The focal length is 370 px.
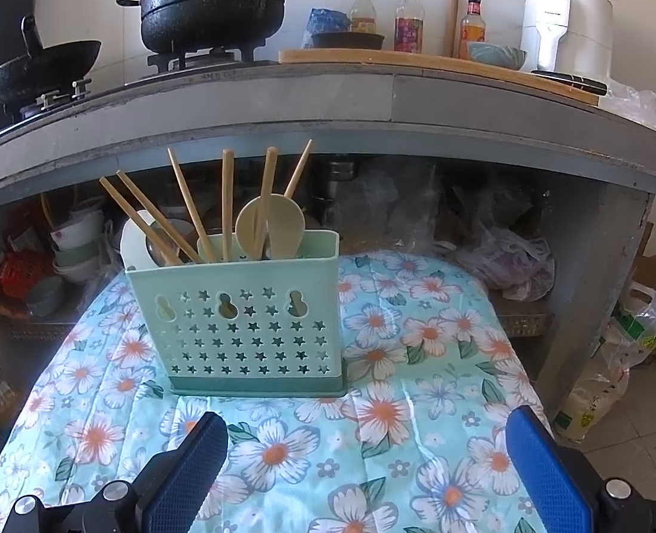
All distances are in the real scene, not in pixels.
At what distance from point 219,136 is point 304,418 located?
0.322m

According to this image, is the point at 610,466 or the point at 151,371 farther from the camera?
the point at 610,466

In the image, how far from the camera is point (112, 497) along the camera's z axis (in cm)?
6.2

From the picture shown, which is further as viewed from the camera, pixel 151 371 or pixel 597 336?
pixel 597 336

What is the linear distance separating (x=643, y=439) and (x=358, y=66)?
1.173m

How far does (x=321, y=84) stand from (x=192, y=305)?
26.6 centimetres

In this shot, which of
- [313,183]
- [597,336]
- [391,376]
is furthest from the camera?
[313,183]

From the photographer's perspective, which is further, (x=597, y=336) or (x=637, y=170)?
(x=597, y=336)

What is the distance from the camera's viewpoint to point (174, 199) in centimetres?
87.3

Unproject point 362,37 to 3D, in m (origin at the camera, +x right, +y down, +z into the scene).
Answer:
(0.055, -0.460, 0.629)

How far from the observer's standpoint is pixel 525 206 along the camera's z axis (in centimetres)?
66.6

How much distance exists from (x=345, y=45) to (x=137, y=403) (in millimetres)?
693

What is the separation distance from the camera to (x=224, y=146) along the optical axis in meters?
0.437

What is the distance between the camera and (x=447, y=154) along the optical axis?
1.476 ft

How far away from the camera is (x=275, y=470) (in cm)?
25.7

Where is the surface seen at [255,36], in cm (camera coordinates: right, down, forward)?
(-13.7, -41.6, 56.1)

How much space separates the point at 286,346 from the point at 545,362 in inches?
24.10

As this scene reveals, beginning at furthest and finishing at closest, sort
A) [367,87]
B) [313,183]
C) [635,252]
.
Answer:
[313,183] > [635,252] > [367,87]

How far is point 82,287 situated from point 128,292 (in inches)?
14.87

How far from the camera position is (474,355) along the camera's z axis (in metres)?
0.371

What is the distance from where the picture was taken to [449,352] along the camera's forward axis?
0.371 meters

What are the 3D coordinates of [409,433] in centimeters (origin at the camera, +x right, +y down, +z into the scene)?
(6.9, 14.2, 28.6)

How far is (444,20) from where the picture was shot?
753 millimetres
